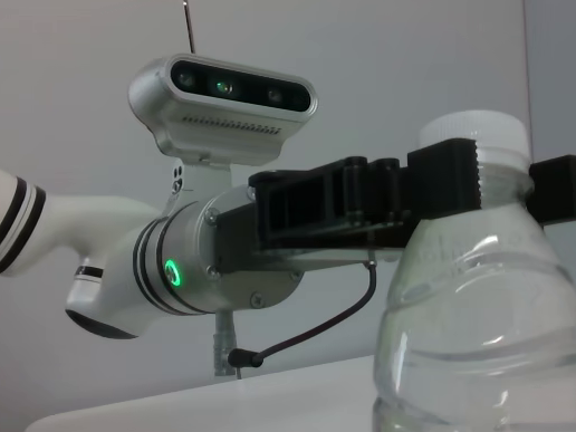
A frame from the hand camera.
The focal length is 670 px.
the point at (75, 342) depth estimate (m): 0.71
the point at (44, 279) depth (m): 0.70
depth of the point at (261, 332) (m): 0.75
